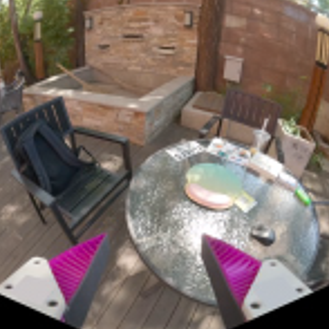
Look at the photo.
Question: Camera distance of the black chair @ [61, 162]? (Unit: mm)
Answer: about 1058 millimetres

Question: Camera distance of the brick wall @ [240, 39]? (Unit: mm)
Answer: about 2744 millimetres

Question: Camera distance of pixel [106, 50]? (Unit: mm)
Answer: about 3557 millimetres

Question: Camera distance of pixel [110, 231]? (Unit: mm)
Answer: about 1352 millimetres

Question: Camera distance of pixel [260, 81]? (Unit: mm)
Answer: about 3063 millimetres

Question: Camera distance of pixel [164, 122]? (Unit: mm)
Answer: about 2503 millimetres

